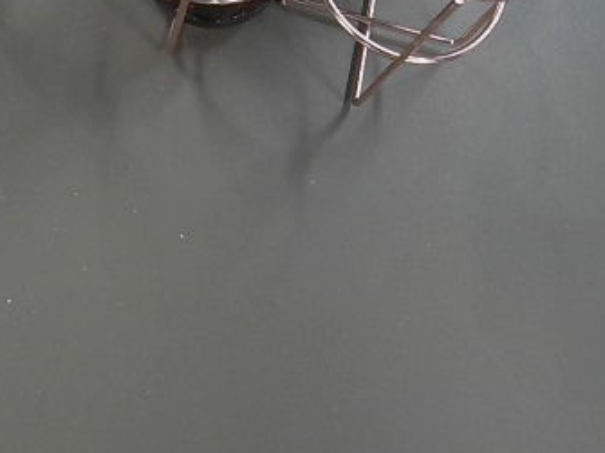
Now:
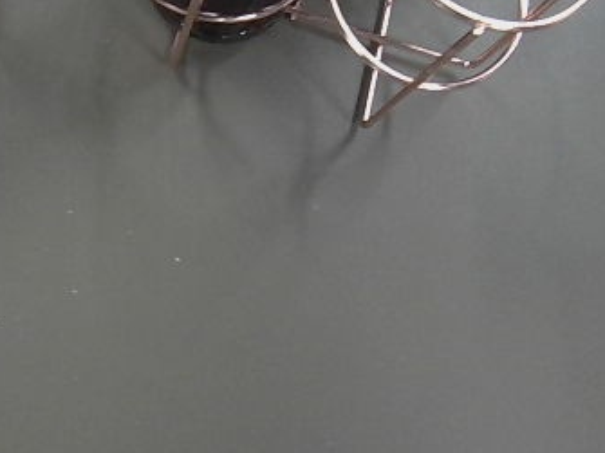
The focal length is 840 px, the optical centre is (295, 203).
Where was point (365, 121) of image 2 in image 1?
[357, 99]
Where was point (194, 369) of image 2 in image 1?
[200, 340]
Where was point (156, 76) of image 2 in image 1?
[153, 62]
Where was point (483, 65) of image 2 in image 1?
[467, 40]
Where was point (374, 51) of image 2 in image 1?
[363, 30]
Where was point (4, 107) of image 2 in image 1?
[9, 95]
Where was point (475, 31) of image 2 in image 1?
[457, 0]
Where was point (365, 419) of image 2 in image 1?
[366, 384]
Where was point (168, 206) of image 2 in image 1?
[170, 185]
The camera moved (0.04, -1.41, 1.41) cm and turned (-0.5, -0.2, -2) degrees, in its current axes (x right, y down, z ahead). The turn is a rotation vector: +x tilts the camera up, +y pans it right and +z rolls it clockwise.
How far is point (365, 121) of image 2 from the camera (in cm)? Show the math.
Same point in image 1: (357, 99)
Lens distortion: small
Corrected for the turn = (357, 99) rotated by (0.5, 0.2, 2) degrees = (364, 94)
Shift in y = 94 - 121 = -27 px
Pixels from centre = 94 - 203 = -109 px
Depth = (focal length × move down - pixels from centre × move ahead) / shift = (840 × (-1.41) - (-109) × 1.41) / (-27) = (-1184.4 - (-153.69)) / (-27) = -1030.71 / (-27) = 38.2 cm
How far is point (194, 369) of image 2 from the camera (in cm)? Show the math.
Same point in image 1: (200, 340)
Lens distortion: small
Corrected for the turn = (200, 340) rotated by (0.5, 0.2, 2) degrees = (199, 329)
Shift in y = 329 - 369 = -40 px
Pixels from centre = 329 - 203 = 126 px
Depth = (focal length × move down - pixels from centre × move ahead) / shift = (840 × (-1.41) - 126 × 1.41) / (-40) = (-1184.4 - 177.66) / (-40) = -1362.06 / (-40) = 34.1 cm
